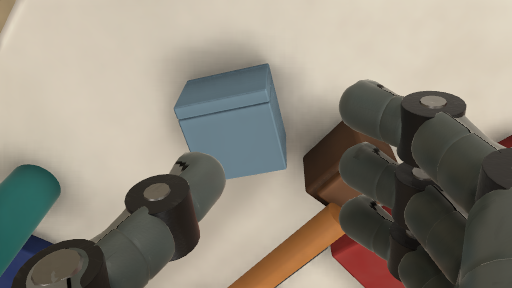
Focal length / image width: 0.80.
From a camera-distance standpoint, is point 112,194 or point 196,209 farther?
point 112,194

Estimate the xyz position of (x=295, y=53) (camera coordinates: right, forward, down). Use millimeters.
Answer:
(36, 371, -82)

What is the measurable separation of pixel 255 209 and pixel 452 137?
15.68 inches

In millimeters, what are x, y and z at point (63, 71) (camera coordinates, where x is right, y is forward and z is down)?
(-184, 392, -69)

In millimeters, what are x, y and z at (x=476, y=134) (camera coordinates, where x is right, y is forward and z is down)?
(44, 82, -2)

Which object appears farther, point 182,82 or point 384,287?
point 384,287

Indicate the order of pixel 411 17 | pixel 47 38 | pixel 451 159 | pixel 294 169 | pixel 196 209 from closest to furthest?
pixel 451 159 < pixel 196 209 < pixel 411 17 < pixel 47 38 < pixel 294 169

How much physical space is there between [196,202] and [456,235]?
61 millimetres

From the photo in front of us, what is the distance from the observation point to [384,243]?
0.11 m

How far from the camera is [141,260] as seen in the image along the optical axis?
0.299ft

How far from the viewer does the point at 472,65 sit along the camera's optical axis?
0.37 m

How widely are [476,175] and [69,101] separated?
40.7cm

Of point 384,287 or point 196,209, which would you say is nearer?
point 196,209

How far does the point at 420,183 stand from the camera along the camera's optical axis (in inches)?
3.87

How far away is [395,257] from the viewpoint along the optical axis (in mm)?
112

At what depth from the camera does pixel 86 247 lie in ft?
0.29

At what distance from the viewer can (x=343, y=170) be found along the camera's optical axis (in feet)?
0.38

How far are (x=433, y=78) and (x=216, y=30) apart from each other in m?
0.20

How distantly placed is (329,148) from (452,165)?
0.31m

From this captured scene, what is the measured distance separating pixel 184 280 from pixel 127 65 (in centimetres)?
29.6

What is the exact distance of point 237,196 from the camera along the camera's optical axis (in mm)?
460

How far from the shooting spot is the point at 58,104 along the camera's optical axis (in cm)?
41.1

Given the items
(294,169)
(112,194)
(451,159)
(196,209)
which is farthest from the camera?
(112,194)
